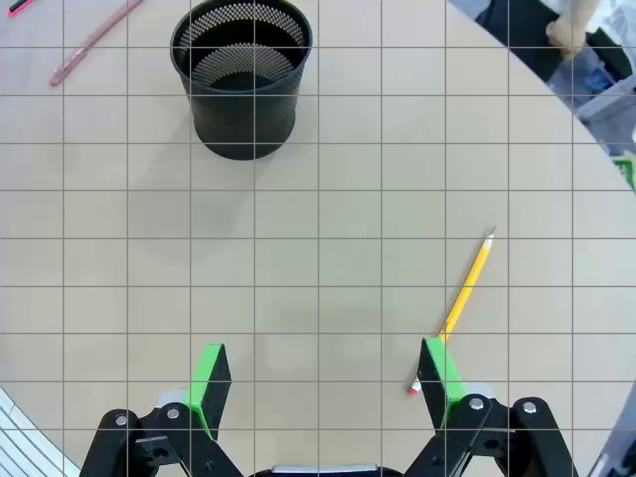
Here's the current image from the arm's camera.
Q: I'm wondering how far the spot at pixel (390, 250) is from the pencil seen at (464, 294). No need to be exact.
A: approx 73 millimetres
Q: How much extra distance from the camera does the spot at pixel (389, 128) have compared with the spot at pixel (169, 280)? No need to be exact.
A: Roughly 44 millimetres farther from the camera.
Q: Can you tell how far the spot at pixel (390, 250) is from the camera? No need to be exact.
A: Its depth is about 279 millimetres.
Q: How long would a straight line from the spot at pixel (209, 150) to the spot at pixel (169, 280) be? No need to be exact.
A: My estimate is 105 millimetres.
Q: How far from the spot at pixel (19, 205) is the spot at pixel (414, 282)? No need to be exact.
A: The distance is about 346 millimetres.
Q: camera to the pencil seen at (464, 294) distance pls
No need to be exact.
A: Close to 278 millimetres.
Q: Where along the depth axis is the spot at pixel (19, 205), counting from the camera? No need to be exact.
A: Looks like 236 millimetres.
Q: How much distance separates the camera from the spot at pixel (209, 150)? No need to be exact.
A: Its depth is about 269 millimetres.
